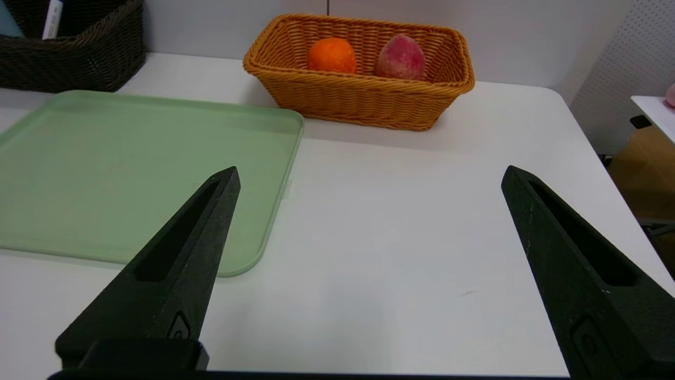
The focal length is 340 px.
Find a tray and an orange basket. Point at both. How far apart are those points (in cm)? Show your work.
Tray: pixel (111, 154), depth ≈ 42.7 cm
Orange basket: pixel (366, 99), depth ≈ 44.6 cm
Difference across the image ≈ 32.9 cm
Depth difference = 44.6 - 42.7 = 1.9 cm
Total distance = sqrt(difference across the image^2 + depth difference^2) = sqrt(32.9^2 + 1.9^2) = 33.0 cm
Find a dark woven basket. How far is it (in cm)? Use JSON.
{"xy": [90, 59], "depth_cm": 47.7}
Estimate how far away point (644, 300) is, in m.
0.074
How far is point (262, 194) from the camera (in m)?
0.392
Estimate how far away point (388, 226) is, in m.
0.369
